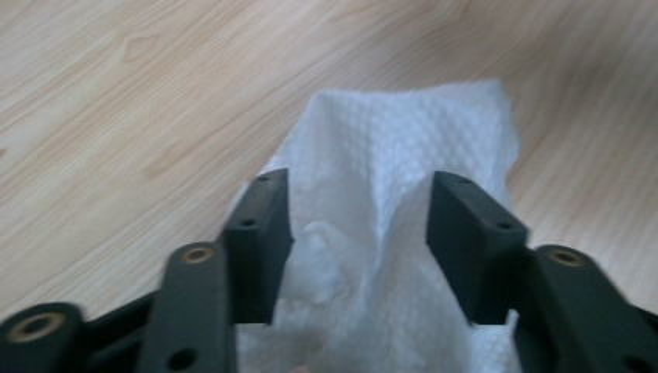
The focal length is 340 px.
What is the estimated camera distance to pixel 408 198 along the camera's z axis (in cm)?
11.5

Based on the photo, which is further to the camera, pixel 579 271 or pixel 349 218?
pixel 349 218

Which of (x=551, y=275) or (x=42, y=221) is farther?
(x=42, y=221)

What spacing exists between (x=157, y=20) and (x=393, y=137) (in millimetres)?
140

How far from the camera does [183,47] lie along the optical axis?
0.17 m

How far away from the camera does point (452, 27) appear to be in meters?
0.17

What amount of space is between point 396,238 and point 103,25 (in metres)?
0.18

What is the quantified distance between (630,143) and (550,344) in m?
0.15

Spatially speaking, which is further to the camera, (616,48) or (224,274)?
(616,48)

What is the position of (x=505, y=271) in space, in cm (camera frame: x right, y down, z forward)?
(3.8, 1.8, 7.3)

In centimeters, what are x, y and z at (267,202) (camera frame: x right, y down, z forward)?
(-1.5, 0.4, 8.5)

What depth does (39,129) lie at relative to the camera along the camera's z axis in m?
0.15

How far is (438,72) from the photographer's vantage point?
0.17 m

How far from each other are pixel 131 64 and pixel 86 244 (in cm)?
8.7

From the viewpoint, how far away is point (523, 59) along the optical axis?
170 mm

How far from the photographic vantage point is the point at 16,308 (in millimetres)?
124

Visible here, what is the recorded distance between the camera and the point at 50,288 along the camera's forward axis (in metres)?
0.13

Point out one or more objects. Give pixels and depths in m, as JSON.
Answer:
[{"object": "wipe", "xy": [404, 131], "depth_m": 0.115}]
